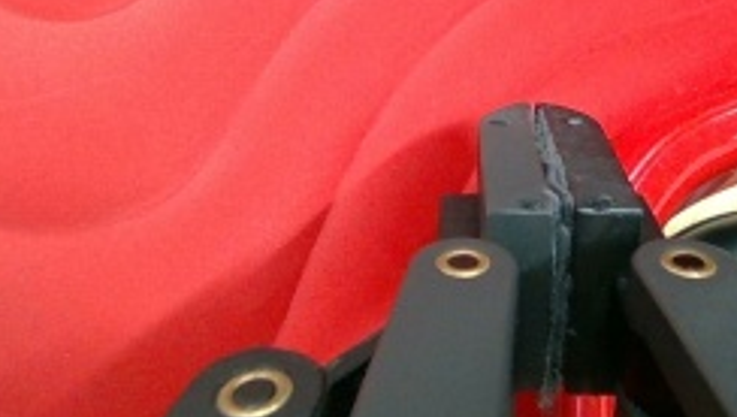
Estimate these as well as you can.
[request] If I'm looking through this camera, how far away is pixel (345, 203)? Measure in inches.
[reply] about 4.1 in
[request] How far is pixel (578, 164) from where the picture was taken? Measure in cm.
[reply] about 8.5 cm
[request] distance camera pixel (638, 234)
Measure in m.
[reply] about 0.077 m
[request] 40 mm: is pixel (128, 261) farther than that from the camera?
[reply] yes
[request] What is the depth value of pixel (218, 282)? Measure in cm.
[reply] about 9.7 cm
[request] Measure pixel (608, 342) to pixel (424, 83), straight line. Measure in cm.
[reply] about 5.3 cm
